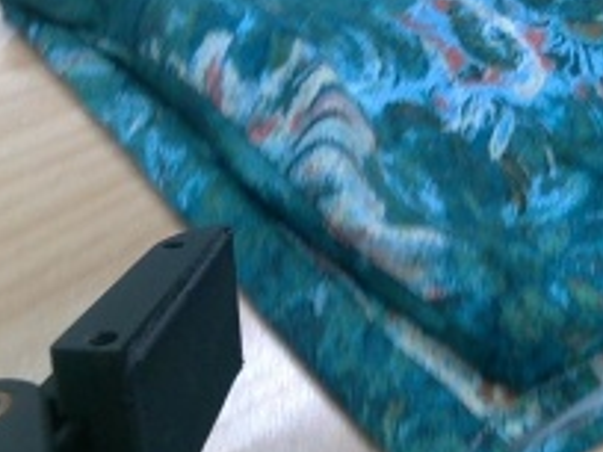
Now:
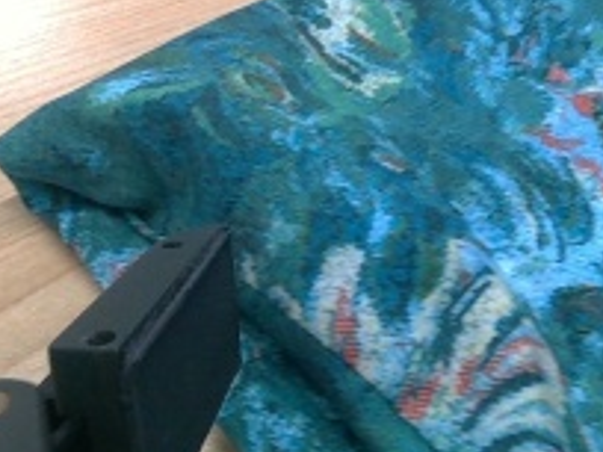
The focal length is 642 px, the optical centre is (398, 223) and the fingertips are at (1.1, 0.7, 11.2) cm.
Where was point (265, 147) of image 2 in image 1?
out of view
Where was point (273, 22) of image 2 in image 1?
out of view
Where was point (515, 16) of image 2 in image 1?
out of view
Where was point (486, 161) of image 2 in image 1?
[351, 26]
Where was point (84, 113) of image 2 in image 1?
out of view
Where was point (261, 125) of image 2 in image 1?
out of view
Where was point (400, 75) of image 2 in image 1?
out of view
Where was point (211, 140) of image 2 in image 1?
out of view
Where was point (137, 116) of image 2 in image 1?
out of view
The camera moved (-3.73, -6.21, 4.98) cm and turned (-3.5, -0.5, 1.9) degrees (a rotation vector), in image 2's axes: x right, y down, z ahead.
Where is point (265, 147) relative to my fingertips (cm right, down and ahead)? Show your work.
Match in image 1: out of view, so can't triangulate
Depth by eye ≈ 11.8 cm
Right of the camera = (x − centre x) × depth / focal length = (265 − 398) × 11.8 / 642 = -2.4 cm
Down from the camera = (y − centre y) × depth / focal length = (147 − 223) × 11.8 / 642 = -1.4 cm
From the fingertips = (right, down, depth) − fingertips = (-2.4, -1.4, 11.8) − (1.1, 0.7, 11.2) = (-3.5, -2.1, 0.6) cm
Between the fingers? maybe
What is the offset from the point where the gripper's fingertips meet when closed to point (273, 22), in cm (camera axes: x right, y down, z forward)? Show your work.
Match in image 1: out of view, so can't triangulate
Depth by eye ≈ 15.0 cm
Right of the camera = (x − centre x) × depth / focal length = (273 − 398) × 15.0 / 642 = -2.9 cm
Down from the camera = (y − centre y) × depth / focal length = (22 − 223) × 15.0 / 642 = -4.7 cm
From the fingertips = (right, down, depth) − fingertips = (-2.9, -4.7, 15.0) − (1.1, 0.7, 11.2) = (-4.0, -5.4, 3.8) cm
Between the fingers? no
